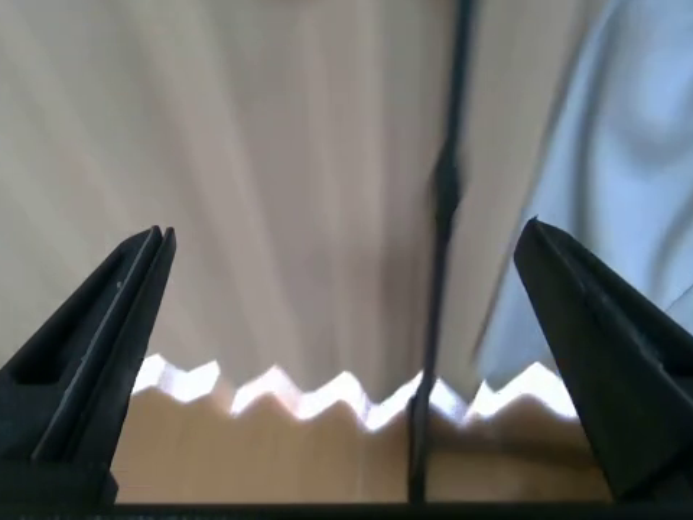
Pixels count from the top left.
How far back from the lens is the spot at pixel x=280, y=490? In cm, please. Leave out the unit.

105.3

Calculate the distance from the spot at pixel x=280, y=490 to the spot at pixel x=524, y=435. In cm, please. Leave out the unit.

57.2

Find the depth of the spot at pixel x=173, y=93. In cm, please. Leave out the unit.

54.0

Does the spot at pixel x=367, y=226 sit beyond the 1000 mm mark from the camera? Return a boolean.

False

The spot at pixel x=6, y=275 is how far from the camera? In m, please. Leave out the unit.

0.832

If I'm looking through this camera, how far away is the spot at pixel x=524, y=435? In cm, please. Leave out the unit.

111.0

